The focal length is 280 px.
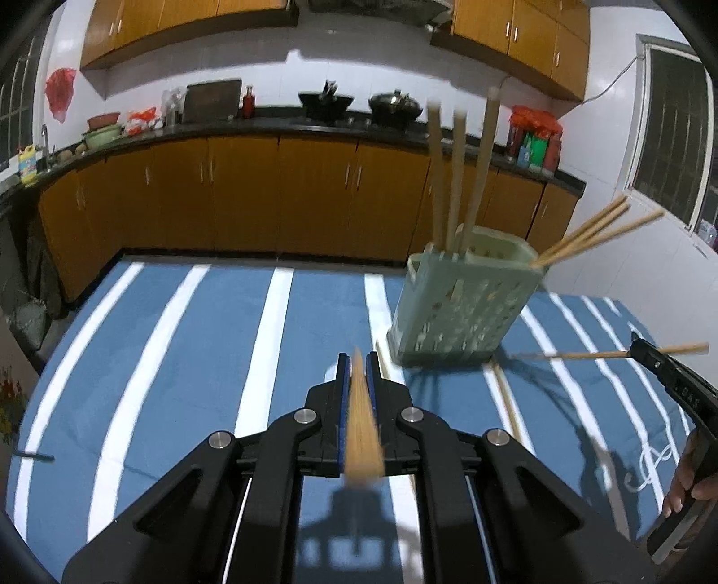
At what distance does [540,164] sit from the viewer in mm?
1571

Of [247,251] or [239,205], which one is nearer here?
[239,205]

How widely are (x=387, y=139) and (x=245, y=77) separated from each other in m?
1.121

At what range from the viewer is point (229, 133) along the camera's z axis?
42.70 inches

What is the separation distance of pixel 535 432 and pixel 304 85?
1969mm

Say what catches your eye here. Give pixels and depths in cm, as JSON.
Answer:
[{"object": "holder", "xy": [462, 301], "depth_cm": 24.0}, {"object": "chopstick", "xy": [361, 427], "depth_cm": 7.5}, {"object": "tabletop", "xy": [189, 360], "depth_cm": 24.9}]

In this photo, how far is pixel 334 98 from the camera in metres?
1.167

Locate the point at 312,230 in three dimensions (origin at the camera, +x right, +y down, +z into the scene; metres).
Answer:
(-0.247, -0.330, 1.465)

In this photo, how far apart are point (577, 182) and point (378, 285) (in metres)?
1.949

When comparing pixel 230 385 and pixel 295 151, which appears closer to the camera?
pixel 230 385

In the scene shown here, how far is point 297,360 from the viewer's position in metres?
0.278

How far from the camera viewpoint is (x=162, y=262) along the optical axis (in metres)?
1.382

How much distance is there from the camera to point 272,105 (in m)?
1.459

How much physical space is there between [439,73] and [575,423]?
6.647 ft

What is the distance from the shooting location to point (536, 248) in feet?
5.337

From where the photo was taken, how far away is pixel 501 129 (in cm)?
162.5

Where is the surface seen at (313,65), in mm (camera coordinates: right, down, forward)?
(-284, -1448, 1325)

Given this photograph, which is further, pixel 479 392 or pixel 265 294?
pixel 265 294
